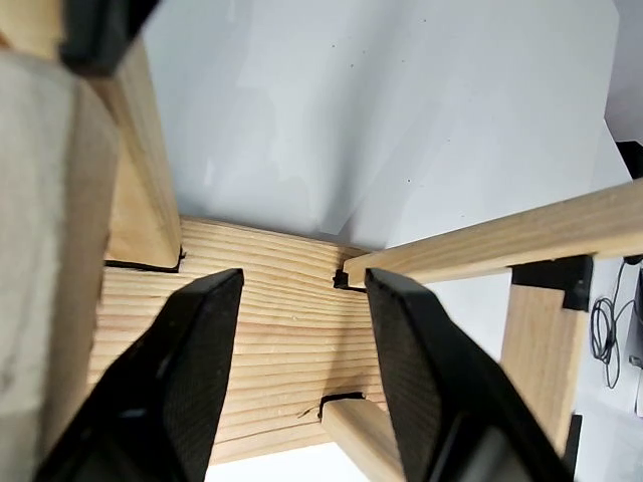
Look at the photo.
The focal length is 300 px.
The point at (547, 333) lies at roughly eleven centimetres from the camera.
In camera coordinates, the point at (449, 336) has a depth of six centimetres.
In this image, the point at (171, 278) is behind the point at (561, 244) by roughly five centimetres.
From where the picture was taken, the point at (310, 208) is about twenty-two centimetres away.
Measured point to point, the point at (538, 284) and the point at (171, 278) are sixteen centimetres apart.
